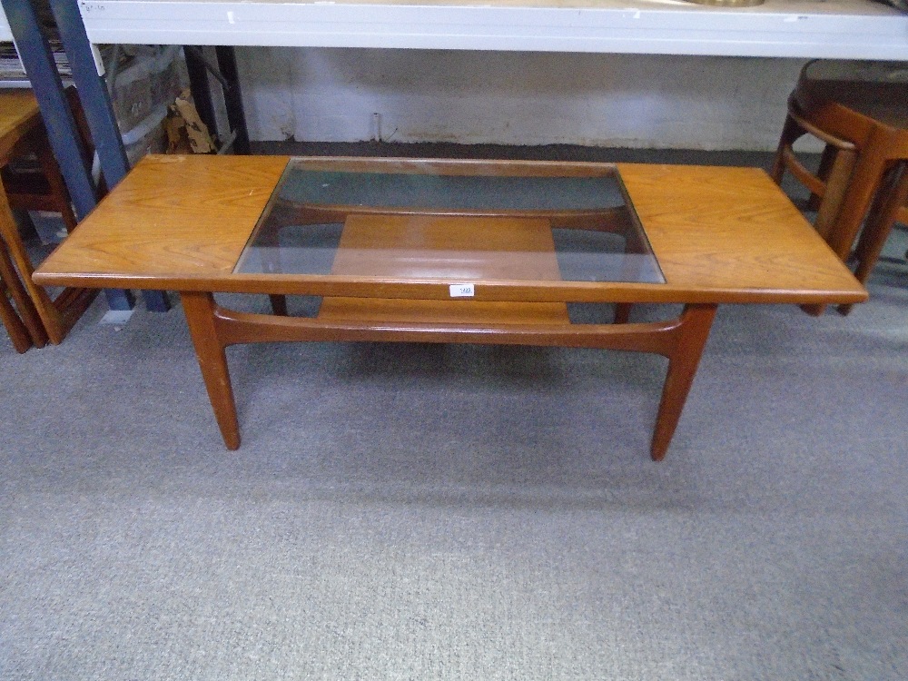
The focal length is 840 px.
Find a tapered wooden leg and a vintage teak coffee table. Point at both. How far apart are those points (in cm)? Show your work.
Tapered wooden leg: pixel (212, 361), depth ≈ 146.2 cm
Vintage teak coffee table: pixel (454, 251), depth ≈ 151.3 cm
Gap in the image plane ≈ 46.4 cm
Depth gap = 151.3 - 146.2 = 5.1 cm
Distance = √(gap in the image plane² + depth gap²) = √(46.4² + 5.1²) = 46.7 cm
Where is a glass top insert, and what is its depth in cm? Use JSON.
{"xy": [449, 224], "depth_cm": 159.9}
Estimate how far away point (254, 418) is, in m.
1.671
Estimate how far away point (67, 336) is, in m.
1.876
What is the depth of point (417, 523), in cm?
147.3
